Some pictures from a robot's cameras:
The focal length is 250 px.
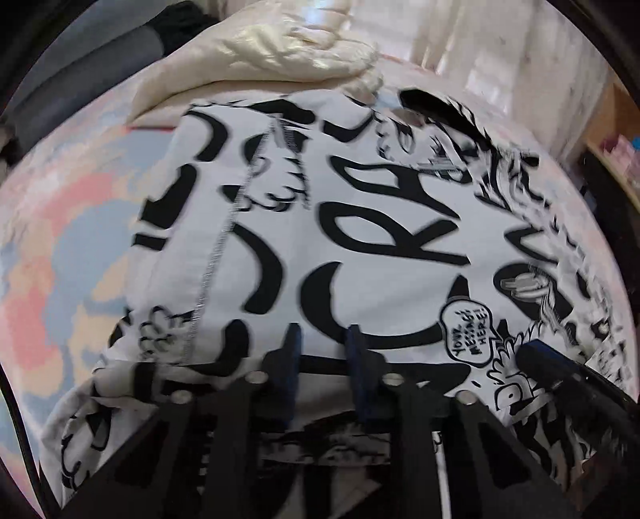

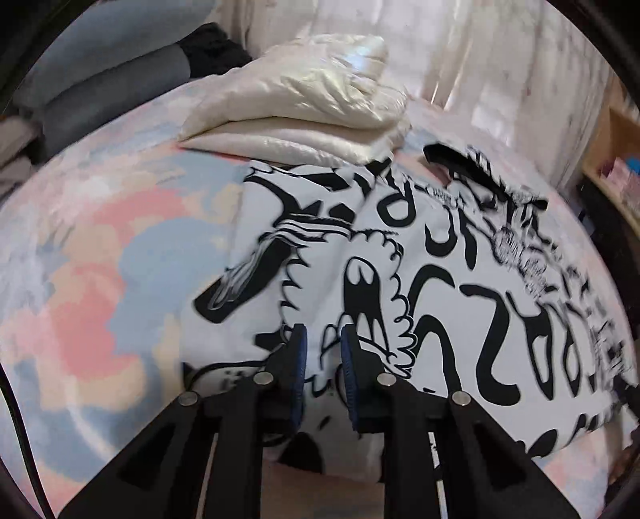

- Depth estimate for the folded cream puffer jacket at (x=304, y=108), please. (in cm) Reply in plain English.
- In camera coordinates, the folded cream puffer jacket at (x=304, y=108) has a depth of 21.5 centimeters.
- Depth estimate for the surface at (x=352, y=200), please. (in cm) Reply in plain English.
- The surface at (x=352, y=200) lies at roughly 19.9 centimeters from the camera.
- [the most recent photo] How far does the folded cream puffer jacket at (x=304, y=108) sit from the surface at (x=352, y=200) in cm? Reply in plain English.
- Measured point to point, the surface at (x=352, y=200) and the folded cream puffer jacket at (x=304, y=108) are 11.9 centimeters apart.
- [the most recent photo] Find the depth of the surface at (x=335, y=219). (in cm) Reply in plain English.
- Looking through the camera, the surface at (x=335, y=219) is about 18.0 centimeters away.
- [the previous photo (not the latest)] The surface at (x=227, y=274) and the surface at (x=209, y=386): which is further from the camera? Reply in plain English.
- Of the pair the surface at (x=227, y=274) and the surface at (x=209, y=386), the one farther out is the surface at (x=227, y=274).
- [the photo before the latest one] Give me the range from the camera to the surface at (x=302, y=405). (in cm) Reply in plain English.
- Measured from the camera, the surface at (x=302, y=405) is 9.4 centimeters away.
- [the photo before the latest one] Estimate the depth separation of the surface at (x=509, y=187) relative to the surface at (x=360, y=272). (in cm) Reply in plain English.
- The depth of the surface at (x=509, y=187) exceeds that of the surface at (x=360, y=272) by 12.4 centimeters.
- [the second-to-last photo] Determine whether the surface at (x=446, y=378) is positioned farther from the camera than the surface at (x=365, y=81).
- No.
